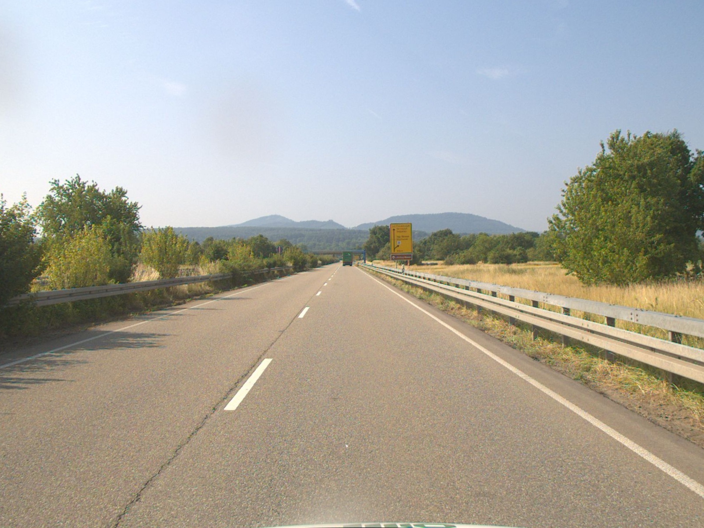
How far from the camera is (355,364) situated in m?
10.5

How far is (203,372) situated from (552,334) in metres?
7.07

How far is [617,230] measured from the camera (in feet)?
119

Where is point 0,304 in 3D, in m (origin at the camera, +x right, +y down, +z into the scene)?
(-6.44, 0.70, 13.11)

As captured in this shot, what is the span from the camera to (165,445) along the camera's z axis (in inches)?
234

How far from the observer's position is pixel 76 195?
78.0 m

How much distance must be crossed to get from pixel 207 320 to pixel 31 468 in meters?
12.4

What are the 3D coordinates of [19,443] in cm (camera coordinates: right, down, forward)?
(-277, 142, 596)

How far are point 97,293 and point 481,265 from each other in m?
58.1

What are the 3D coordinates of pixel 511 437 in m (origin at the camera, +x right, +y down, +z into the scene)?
(1.38, 1.44, 6.15)

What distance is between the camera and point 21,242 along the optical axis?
13433 mm

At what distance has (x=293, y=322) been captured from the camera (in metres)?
17.4

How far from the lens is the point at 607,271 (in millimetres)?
36288

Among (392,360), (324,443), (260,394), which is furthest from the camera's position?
(392,360)

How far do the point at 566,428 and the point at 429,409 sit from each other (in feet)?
4.72

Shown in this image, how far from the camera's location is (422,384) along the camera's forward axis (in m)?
8.89

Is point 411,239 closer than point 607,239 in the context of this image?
No

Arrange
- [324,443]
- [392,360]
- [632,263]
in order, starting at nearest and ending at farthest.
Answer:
[324,443] → [392,360] → [632,263]

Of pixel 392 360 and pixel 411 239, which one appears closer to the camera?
pixel 392 360

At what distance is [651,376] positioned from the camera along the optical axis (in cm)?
848

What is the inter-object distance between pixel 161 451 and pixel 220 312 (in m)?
14.9

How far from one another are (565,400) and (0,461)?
5542 millimetres

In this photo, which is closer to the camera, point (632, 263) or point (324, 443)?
point (324, 443)
